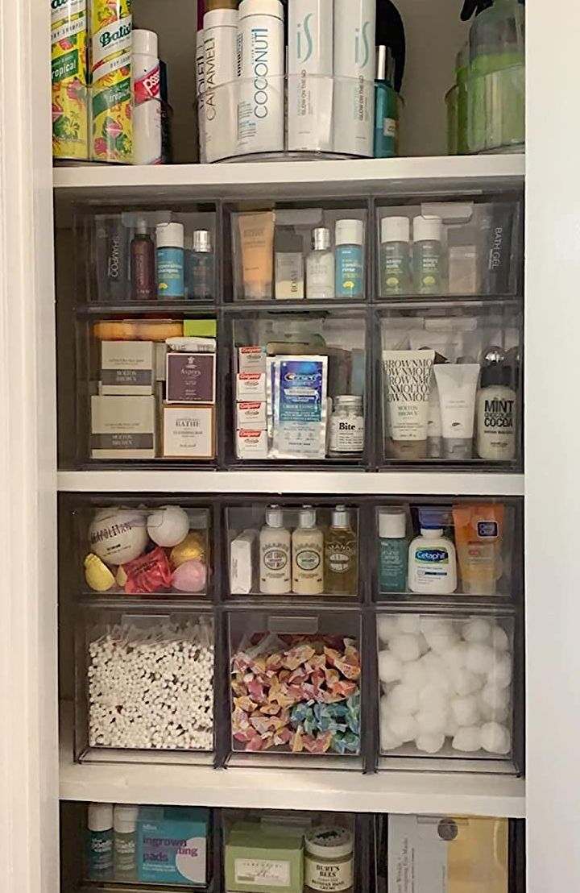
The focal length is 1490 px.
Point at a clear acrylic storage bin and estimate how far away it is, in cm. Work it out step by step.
Position in the image: (453, 383)
Endpoints: (447, 303), (456, 463)
Span in the image = √((456 - 447)² + (463 - 303)²) = 160 px
Real span ≈ 19.5 cm
Distance from the camera = focal length · real span / span in the image = 1490 · 19.5 / 160 = 181.6 cm
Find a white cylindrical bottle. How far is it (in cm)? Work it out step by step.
Position in the image: (220, 84)
Endpoints: (217, 159), (220, 9)
Span in the image = √((220 - 217)² + (159 - 9)²) = 150 px
Real span ≈ 18.3 cm
Distance from the camera = focal length · real span / span in the image = 1490 · 18.3 / 150 = 181.8 cm
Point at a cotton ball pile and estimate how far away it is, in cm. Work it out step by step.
Position in the image: (444, 684)
Endpoints: (390, 614), (500, 753)
Span in the image = √((500 - 390)² + (753 - 614)²) = 177 px
Real span ≈ 21.6 cm
Distance from the camera = focal length · real span / span in the image = 1490 · 21.6 / 177 = 181.8 cm
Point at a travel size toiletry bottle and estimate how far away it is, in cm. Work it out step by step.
Position in the image: (384, 110)
Endpoints: (382, 47), (387, 157)
Span in the image = √((387 - 382)² + (157 - 47)²) = 110 px
Real span ≈ 13.7 cm
Distance from the camera = focal length · real span / span in the image = 1490 · 13.7 / 110 = 185.6 cm
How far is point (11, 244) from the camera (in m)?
1.685
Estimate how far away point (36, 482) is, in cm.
172.4
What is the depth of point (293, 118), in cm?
178.4
